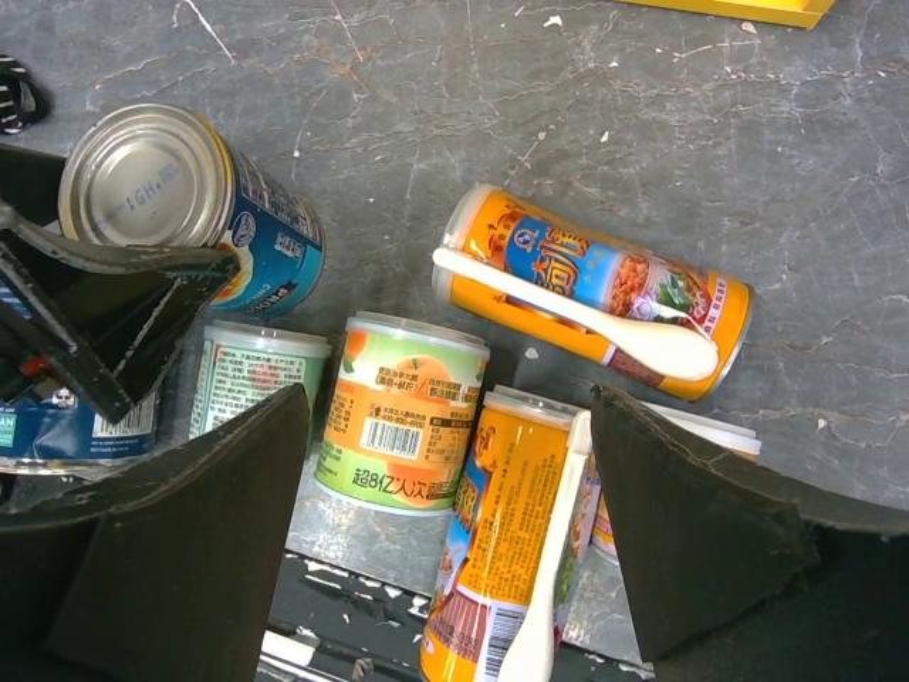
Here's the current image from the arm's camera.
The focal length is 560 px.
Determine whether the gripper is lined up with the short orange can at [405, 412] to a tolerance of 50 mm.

Nope.

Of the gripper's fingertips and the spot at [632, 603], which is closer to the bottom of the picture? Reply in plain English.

The spot at [632, 603] is closer to the bottom edge than the gripper's fingertips.

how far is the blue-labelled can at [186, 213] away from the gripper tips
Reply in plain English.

The distance from the fingertips to the blue-labelled can at [186, 213] is 163 mm.

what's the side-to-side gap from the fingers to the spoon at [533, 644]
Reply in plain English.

The horizontal offset in the image from the tool tip to the spoon at [533, 644] is 36 mm to the right.

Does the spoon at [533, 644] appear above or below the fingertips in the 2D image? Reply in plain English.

In the 2D image, the spoon at [533, 644] is below the fingertips.

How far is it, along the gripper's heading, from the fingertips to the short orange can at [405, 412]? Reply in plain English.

The approach depth from the fingertips to the short orange can at [405, 412] is about 54 mm.

